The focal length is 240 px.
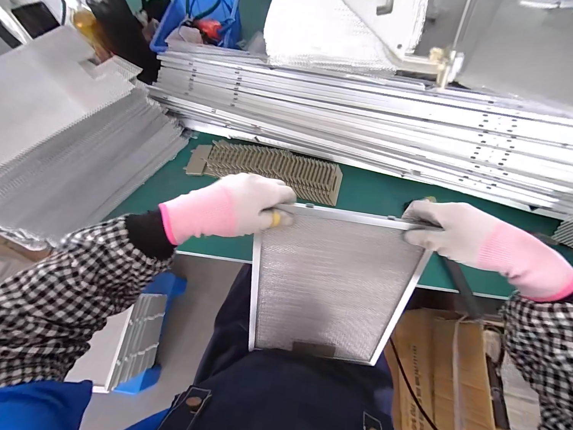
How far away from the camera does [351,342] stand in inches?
18.85

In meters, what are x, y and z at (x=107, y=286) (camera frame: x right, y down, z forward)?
(-0.189, 0.076, 0.256)

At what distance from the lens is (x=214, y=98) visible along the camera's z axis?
0.551 m

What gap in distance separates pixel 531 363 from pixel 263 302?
0.354 m

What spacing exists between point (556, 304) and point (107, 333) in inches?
39.23

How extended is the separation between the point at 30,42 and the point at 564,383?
1.099m

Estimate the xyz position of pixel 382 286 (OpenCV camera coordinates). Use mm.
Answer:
(159, 119, 401)

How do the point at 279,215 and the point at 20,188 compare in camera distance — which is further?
the point at 20,188

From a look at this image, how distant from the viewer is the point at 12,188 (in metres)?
0.397

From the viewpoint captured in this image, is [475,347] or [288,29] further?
[475,347]

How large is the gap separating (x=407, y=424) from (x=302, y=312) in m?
0.621

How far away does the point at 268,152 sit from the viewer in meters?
0.559

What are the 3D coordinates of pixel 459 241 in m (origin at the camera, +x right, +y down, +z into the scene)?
(0.199, 0.031, 0.279)

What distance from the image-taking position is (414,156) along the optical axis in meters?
0.497

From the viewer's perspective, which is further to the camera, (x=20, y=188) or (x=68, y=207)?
(x=68, y=207)

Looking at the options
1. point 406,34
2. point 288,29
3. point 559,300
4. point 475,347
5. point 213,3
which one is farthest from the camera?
point 213,3

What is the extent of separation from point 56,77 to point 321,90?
0.745 metres

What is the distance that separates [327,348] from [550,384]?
1.038ft

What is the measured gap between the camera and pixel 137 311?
2.795 feet

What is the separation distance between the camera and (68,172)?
1.457ft

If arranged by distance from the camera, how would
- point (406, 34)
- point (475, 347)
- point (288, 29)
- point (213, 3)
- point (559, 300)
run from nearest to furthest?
point (559, 300), point (406, 34), point (288, 29), point (475, 347), point (213, 3)

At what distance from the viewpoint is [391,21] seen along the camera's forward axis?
0.395 meters

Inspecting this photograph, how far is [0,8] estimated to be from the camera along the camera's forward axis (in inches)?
20.02
